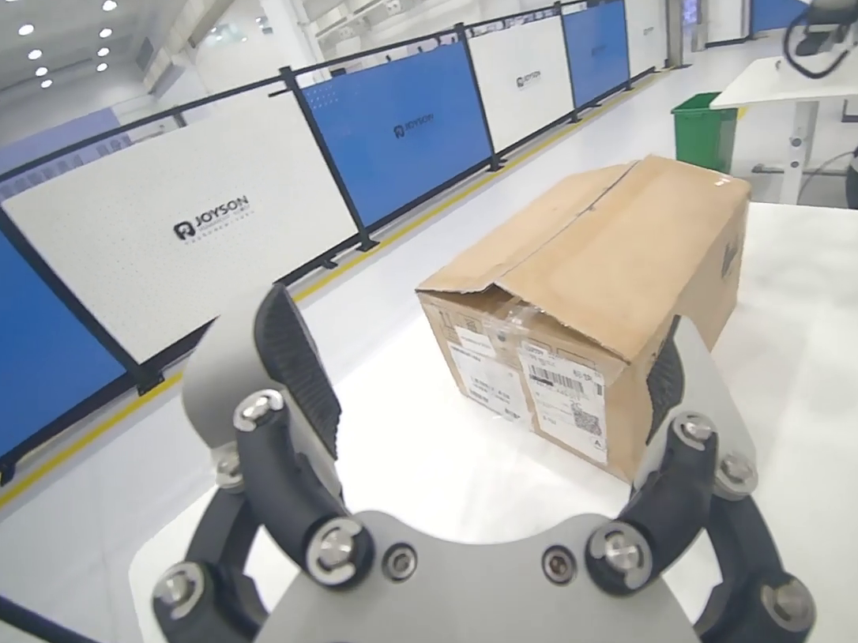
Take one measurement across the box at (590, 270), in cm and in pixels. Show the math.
Real size ≈ 34.8 cm
Opposite edges: (508, 419), (654, 156)
Size in pixels = sqrt((654 - 508)^2 + (419 - 156)^2) = 301 px
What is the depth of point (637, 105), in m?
3.845
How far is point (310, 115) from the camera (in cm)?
226.8
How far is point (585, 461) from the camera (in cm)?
36.6
